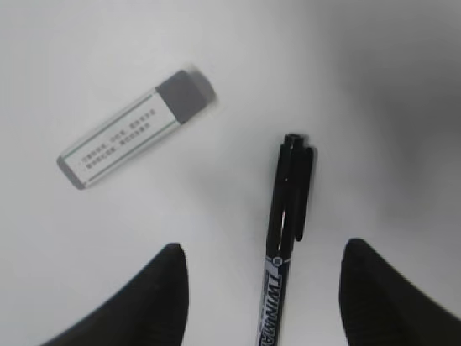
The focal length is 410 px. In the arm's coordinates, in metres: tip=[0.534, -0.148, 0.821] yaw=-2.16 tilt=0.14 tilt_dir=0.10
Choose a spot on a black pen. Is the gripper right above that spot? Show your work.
Black pen: pixel (294, 171)
Going straight down, the gripper lands at: (273, 218)
Gap right in the image: about 0.007 m
Gap up in the image: about 0.019 m
Image right, in the arm's axes = (cos(yaw), sin(yaw)) = (cos(-2.16), sin(-2.16)) = (-0.556, -0.831)
Image up, in the arm's axes = (-sin(yaw), cos(yaw)) = (0.831, -0.556)
Move = gap right * image right + gap up * image up = 0.007 * (-0.556, -0.831) + 0.019 * (0.831, -0.556) = (0.012, -0.016) m
New position = tip + move = (0.534, -0.148) + (0.012, -0.016) = (0.546, -0.164) m
Length of the move = sqrt(0.012^2 + (-0.016)^2) = 0.02000 m
Lined up (within 0.02 m)? 0.02000 >= 0.02, so no
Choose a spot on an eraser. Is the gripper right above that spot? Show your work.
Eraser: pixel (165, 108)
Going straight down, the gripper lands at: (273, 218)
Gap right in the image: about -0.040 m
Gap up in the image: about 0.042 m
Image right, in the arm's axes = (cos(yaw), sin(yaw)) = (cos(-2.16), sin(-2.16)) = (-0.556, -0.831)
Image up, in the arm's axes = (-sin(yaw), cos(yaw)) = (0.831, -0.556)
Move = gap right * image right + gap up * image up = -0.040 * (-0.556, -0.831) + 0.042 * (0.831, -0.556) = (0.057, 0.010) m
New position = tip + move = (0.534, -0.148) + (0.057, 0.010) = (0.591, -0.138) m
Length of the move = sqrt(0.057^2 + 0.010^2) = 0.058 m
Lined up (within 0.02 m)? 0.058 >= 0.02, so no
